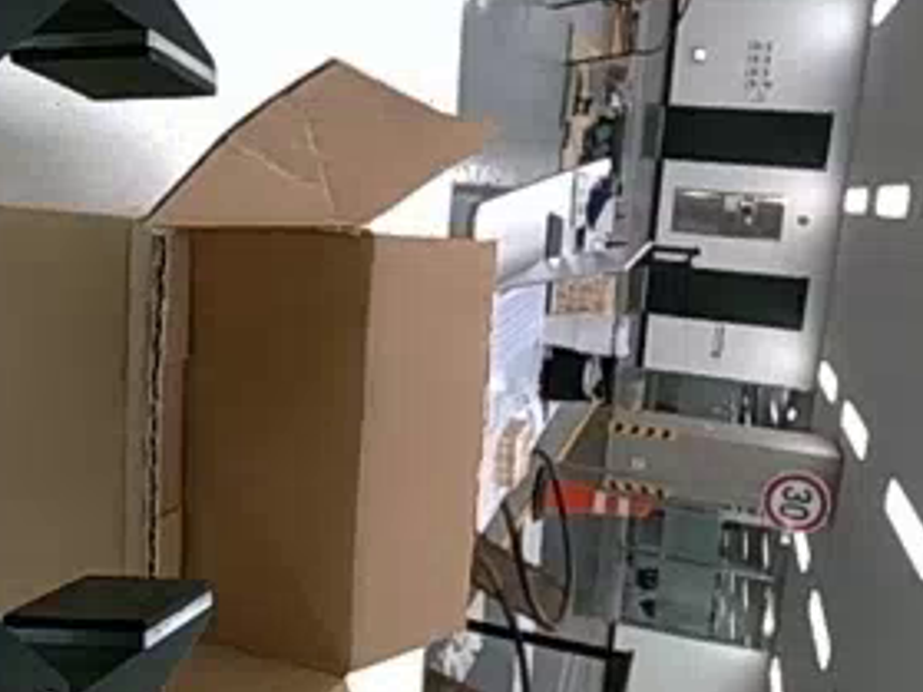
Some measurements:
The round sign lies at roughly sixteen feet from the camera.
